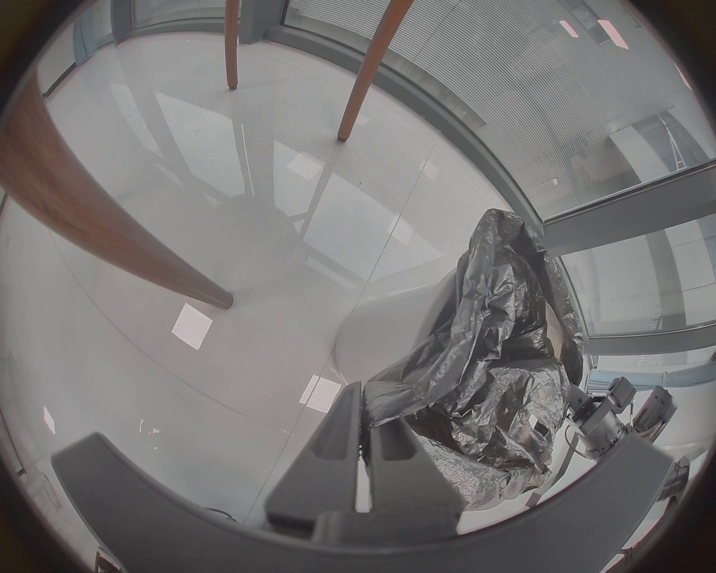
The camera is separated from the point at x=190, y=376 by 23 cm.
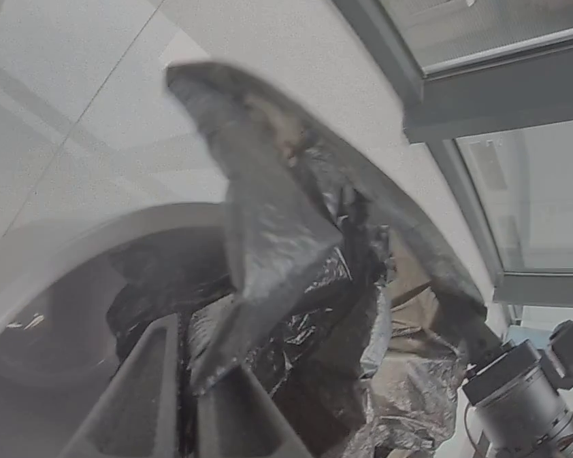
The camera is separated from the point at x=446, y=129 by 86 cm.
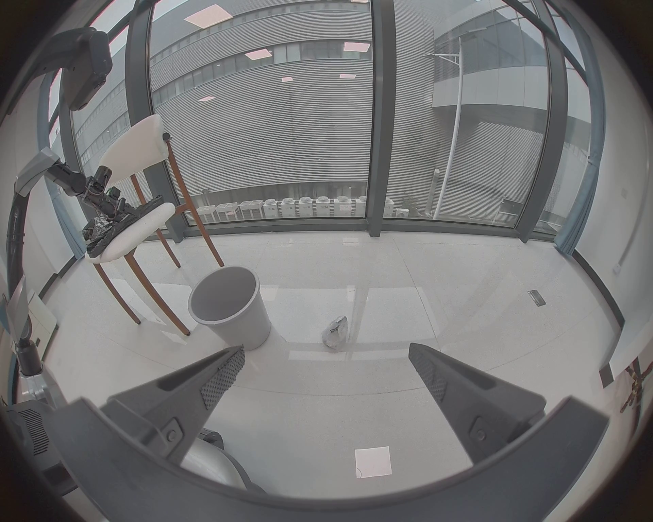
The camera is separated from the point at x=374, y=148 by 83 cm.
